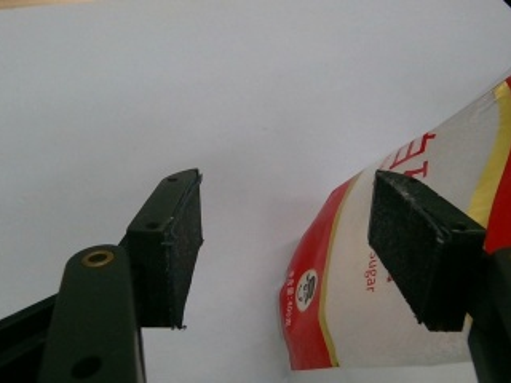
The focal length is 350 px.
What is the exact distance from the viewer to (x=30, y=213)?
7.71 inches

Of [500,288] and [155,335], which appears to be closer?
[500,288]

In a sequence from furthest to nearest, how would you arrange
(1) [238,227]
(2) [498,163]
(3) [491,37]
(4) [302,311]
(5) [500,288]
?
1. (3) [491,37]
2. (1) [238,227]
3. (4) [302,311]
4. (2) [498,163]
5. (5) [500,288]

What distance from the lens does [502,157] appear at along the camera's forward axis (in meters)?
0.11

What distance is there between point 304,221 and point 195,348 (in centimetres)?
11.1

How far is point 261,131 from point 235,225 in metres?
0.09

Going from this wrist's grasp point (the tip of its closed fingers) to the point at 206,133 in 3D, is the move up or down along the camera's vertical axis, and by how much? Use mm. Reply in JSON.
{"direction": "up", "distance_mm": 45}

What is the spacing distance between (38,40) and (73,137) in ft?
0.29

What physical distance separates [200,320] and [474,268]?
0.521ft

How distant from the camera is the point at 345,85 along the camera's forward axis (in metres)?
0.33

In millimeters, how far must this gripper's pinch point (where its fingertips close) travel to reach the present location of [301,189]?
152

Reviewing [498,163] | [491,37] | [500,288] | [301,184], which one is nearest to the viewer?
[500,288]

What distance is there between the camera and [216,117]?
26.7 centimetres

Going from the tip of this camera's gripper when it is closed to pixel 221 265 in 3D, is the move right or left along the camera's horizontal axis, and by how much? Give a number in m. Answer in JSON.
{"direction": "left", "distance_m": 0.030}

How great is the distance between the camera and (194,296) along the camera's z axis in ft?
0.66

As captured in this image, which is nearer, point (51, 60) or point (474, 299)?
point (474, 299)

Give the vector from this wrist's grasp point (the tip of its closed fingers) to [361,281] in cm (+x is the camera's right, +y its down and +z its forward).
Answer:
(3.2, 3.3, 2.3)

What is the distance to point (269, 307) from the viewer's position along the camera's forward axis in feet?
0.70

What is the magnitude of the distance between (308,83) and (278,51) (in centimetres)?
4.3

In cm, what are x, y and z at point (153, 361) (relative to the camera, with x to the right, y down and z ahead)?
(-5.3, 9.0, 18.1)

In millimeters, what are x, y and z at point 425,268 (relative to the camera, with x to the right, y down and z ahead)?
(37, 17, 75)

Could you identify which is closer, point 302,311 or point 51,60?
point 302,311

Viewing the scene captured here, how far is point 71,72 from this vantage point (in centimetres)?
24.6

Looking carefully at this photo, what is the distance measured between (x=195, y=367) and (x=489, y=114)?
0.18 m

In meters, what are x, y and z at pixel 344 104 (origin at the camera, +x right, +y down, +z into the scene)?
(0.082, -0.080, 0.320)

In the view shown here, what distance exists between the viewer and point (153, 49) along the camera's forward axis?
280 mm

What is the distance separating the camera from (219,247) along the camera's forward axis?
8.68 inches
